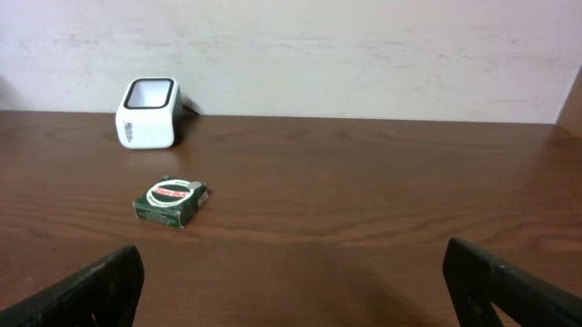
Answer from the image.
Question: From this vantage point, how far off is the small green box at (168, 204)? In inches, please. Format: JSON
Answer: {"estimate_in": 12.9}

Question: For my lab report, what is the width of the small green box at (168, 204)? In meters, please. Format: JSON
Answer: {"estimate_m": 0.067}

